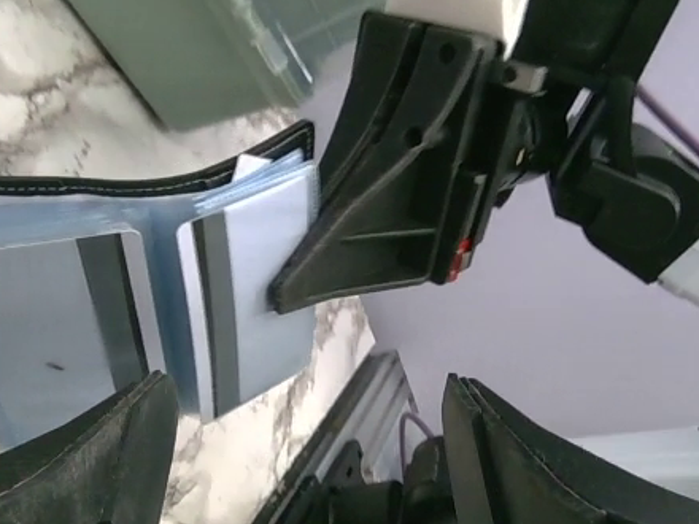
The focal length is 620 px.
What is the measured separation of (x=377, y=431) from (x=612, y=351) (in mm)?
291

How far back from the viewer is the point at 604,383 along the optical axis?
73.1 cm

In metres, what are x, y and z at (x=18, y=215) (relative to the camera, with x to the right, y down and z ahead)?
(-0.096, -0.013, 0.178)

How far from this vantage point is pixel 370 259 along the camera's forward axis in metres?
0.26

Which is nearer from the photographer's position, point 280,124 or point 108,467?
point 108,467

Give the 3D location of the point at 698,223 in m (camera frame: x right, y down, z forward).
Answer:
(0.177, -0.019, 0.320)

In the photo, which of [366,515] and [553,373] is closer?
[366,515]

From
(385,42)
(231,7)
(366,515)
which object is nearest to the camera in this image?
(385,42)

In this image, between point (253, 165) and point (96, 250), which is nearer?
point (96, 250)

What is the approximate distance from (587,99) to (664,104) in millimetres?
380

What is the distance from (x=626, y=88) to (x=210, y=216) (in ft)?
0.70

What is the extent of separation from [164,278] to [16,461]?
11.4 centimetres

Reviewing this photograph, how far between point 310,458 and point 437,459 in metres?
0.11

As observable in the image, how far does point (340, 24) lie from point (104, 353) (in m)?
0.27

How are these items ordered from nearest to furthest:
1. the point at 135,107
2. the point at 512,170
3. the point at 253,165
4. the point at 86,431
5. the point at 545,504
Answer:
the point at 545,504
the point at 86,431
the point at 253,165
the point at 512,170
the point at 135,107

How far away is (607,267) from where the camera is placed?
2.315ft

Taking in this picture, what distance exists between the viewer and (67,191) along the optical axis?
0.610ft

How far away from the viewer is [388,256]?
0.873 feet

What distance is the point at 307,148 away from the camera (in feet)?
0.77

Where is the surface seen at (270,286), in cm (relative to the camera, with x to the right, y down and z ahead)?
(-2.8, 0.9, 22.4)

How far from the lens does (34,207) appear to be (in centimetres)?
18.2

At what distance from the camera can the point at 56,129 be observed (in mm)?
361

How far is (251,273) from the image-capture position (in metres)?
0.21
